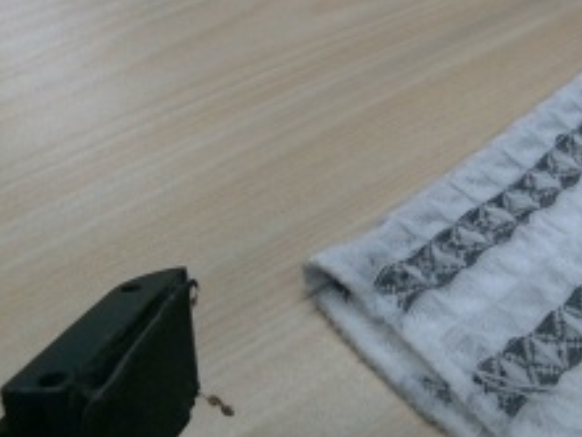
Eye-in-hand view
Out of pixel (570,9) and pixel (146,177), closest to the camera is pixel (146,177).
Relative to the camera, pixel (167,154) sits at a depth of 17.7 cm.
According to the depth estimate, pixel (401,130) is 17.6 cm from the camera.
